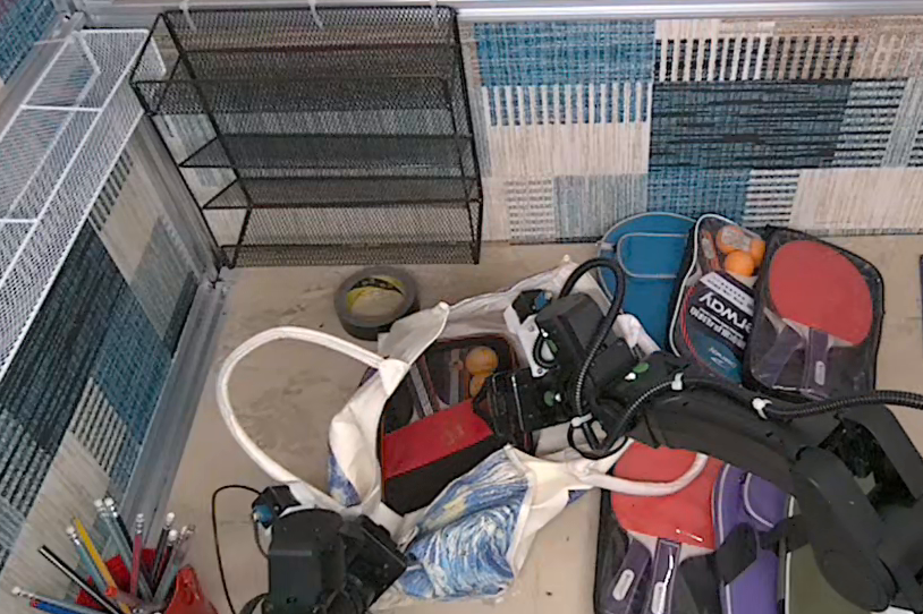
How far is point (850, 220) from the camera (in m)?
1.26
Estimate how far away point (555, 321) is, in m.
0.81
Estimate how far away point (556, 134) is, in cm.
113.2
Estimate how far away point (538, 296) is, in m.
0.92
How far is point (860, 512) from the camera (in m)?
0.60
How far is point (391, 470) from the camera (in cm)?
98.1
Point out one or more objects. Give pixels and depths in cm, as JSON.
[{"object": "red paddle mesh case", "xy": [816, 342], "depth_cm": 106.4}, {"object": "clear ping pong set case", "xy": [714, 305], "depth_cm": 108.3}, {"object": "black wire shelf rack", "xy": [352, 127], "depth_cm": 111.8}]
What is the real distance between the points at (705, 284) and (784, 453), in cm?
48.2
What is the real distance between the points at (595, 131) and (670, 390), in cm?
51.0
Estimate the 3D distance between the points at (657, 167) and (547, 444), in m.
0.43
